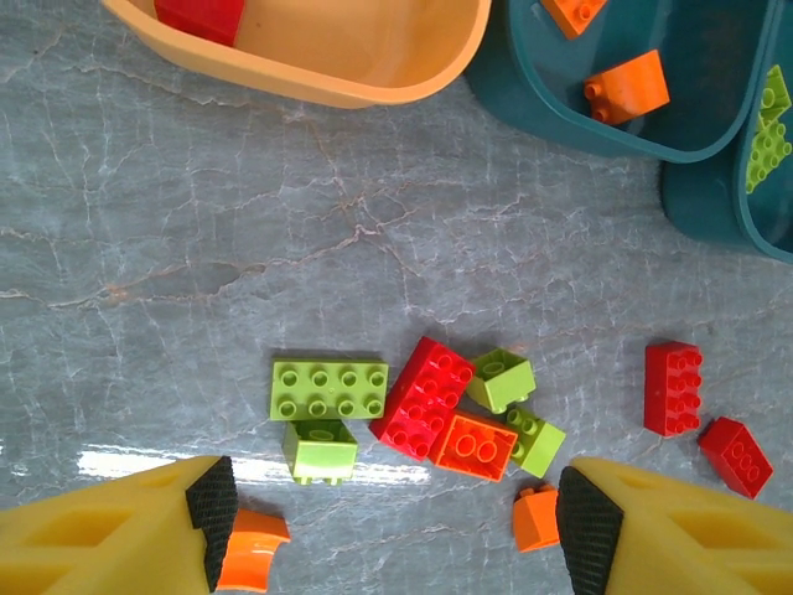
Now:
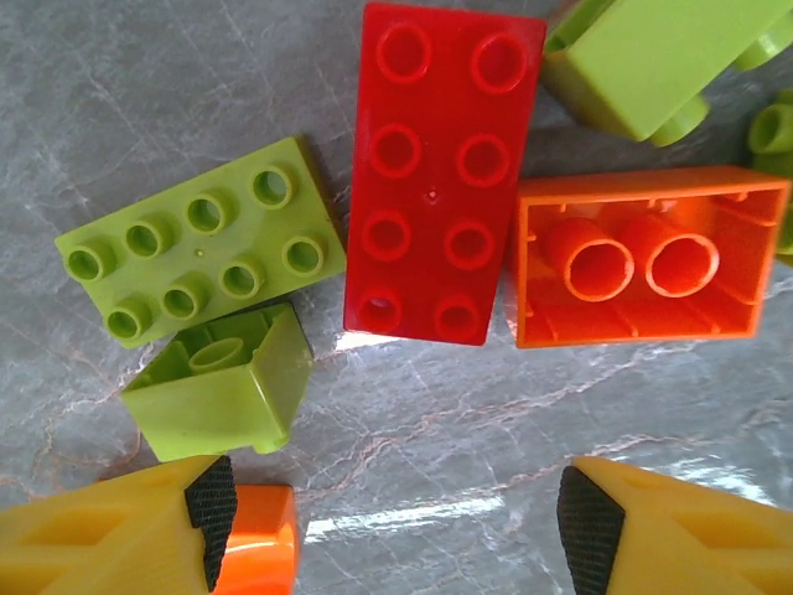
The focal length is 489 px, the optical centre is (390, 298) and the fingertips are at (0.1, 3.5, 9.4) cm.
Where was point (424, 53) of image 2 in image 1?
[448, 364]
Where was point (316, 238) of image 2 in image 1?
[382, 402]
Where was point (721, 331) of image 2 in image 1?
[491, 477]
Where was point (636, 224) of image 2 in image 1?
[477, 433]
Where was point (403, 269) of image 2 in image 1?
[414, 425]
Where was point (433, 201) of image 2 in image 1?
[431, 406]
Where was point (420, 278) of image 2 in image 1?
[417, 430]
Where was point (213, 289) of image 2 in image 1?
[332, 407]
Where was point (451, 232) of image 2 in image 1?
[433, 418]
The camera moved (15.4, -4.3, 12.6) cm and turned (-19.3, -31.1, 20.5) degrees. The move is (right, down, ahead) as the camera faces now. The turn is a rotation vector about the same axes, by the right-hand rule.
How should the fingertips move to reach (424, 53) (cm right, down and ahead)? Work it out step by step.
In image 1: (448, 364)
Lens distortion: small
Corrected for the turn = (448, 364) rotated by (19.3, 31.1, -20.5) degrees = (765, 101)
Parallax in x = 765 − 424 = 341 px
Pixels from centre = 765 − 390 = 375 px
Depth = (focal length × move right − pixels from centre × move ahead) / parallax = (489 × 15.4 − 375 × 12.6) / 341 = (7530.6 − 4725) / 341 = 2805.6 / 341 = 8.2 cm
Right of the camera = (x − centre x) × depth / focal length = (424 − 390) × 8.2 / 489 = 0.6 cm
Down from the camera = (y − centre y) × depth / focal length = (53 − 298) × 8.2 / 489 = -4.1 cm
From the fingertips = (right, down, depth) − fingertips = (0.6, -4.1, 8.2) − (0.1, 3.5, 9.4) = (0.5, -7.6, -1.2) cm
Between the fingers? no
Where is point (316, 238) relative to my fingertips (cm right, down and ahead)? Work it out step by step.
In image 1: (382, 402)
Lens distortion: small
Corrected for the turn = (382, 402) rotated by (19.3, 31.1, -20.5) degrees = (682, 179)
Parallax in x = 682 − 316 = 366 px
Pixels from centre = 682 − 390 = 292 px
Depth = (focal length × move right − pixels from centre × move ahead) / parallax = (489 × 15.4 − 292 × 12.6) / 366 = (7530.6 − 3679.2) / 366 = 3851.4 / 366 = 10.5 cm
Right of the camera = (x − centre x) × depth / focal length = (316 − 390) × 10.5 / 489 = -1.6 cm
Down from the camera = (y − centre y) × depth / focal length = (238 − 298) × 10.5 / 489 = -1.3 cm
From the fingertips = (right, down, depth) − fingertips = (-1.6, -1.3, 10.5) − (0.1, 3.5, 9.4) = (-1.7, -4.8, 1.1) cm
Between the fingers? no
